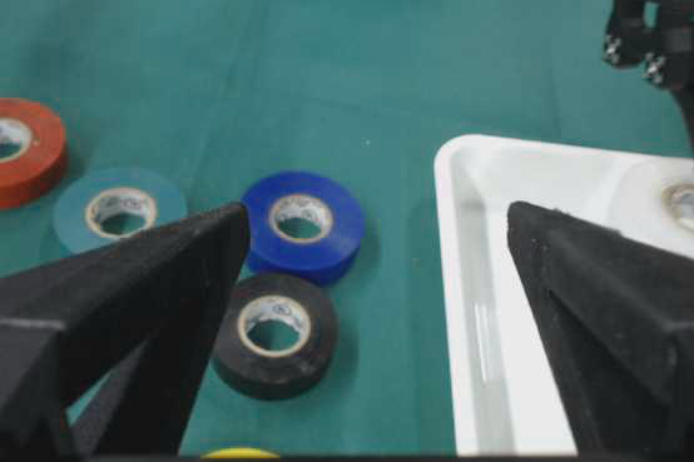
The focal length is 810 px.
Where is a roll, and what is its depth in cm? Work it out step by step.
Position in the image: (104, 195)
Edges: (54, 224), (170, 183)
Span in the image = sqrt((170 - 54)**2 + (224 - 183)**2) = 123 px
Real span ~ 6.5 cm
Depth = focal length * real span / span in the image = 810 * 6.5 / 123 = 42.8 cm
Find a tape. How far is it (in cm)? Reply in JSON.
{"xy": [279, 199], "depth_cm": 46.8}
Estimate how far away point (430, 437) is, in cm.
40.5
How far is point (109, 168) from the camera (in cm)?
48.1
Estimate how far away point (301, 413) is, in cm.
40.0
